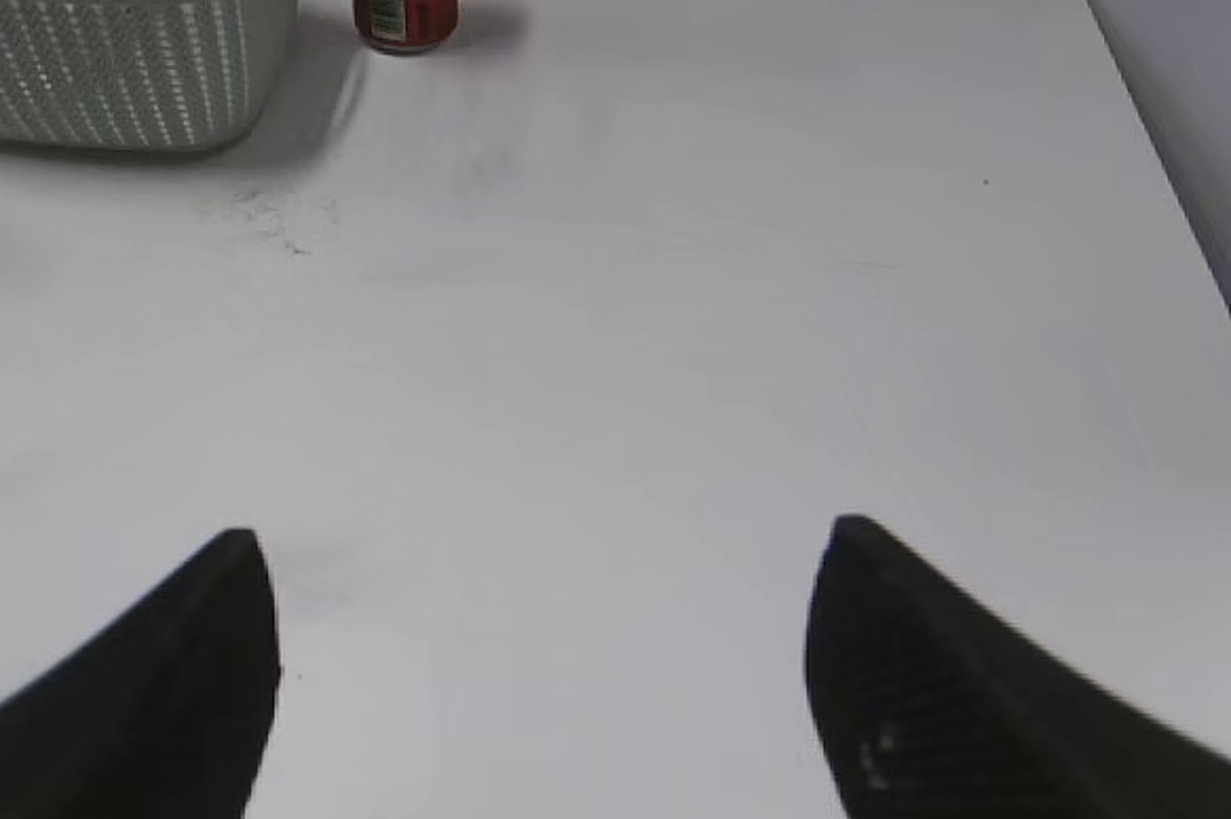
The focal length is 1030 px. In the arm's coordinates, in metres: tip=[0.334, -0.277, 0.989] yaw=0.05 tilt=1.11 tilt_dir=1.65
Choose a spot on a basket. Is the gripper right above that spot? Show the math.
Basket: at (91, 51)
Where the gripper would land: below the image
Gap right in the image ≈ -0.189 m
Gap up in the image ≈ 0.325 m
Image right, in the arm's axes = (cos(yaw), sin(yaw)) = (cos(0.05), sin(0.05)) = (0.999, 0.050)
Image up, in the arm's axes = (-sin(yaw), cos(yaw)) = (-0.050, 0.999)
Move = gap right × image right + gap up × image up = -0.189 × (0.999, 0.050) + 0.325 × (-0.050, 0.999) = (-0.205, 0.315) m
Target = tip + move = (0.334, -0.277) + (-0.205, 0.315) = (0.129, 0.038) m
Distance to move = √((-0.205)² + 0.315²) = 0.376 m
Lined up (within 0.02 m)? 0.376 ≥ 0.02, so no
